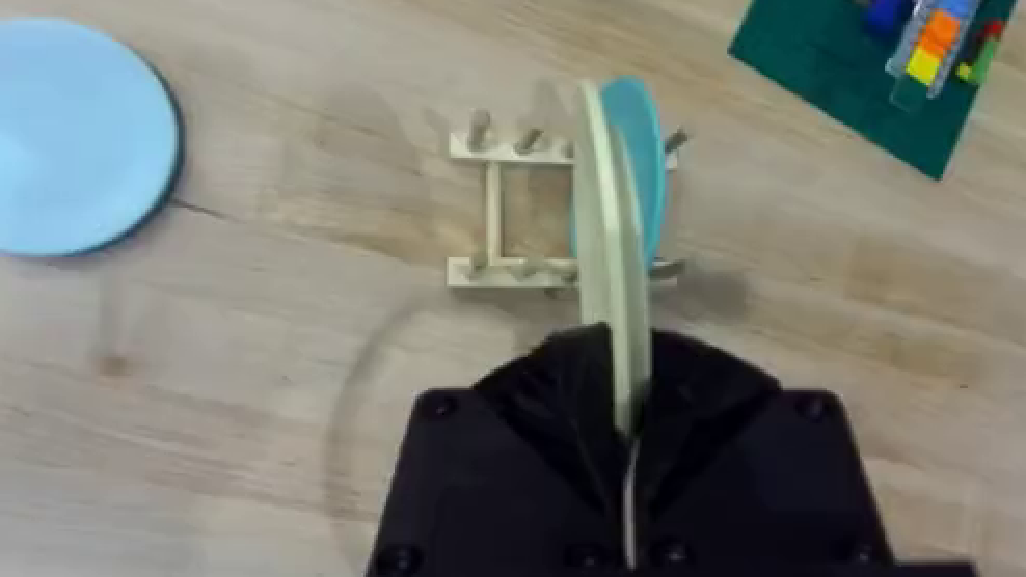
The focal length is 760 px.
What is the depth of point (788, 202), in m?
0.463
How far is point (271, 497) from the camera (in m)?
0.382
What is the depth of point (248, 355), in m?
0.384
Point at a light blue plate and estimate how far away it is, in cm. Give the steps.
Position in the image: (63, 135)
Edges: (63, 21), (63, 254)
Size in the image = 254 - 21 = 233 px
Physical size ≈ 11.3 cm
Distance from the camera = focal length × physical size / size in the image = 760 × 11.3 / 233 = 36.9 cm
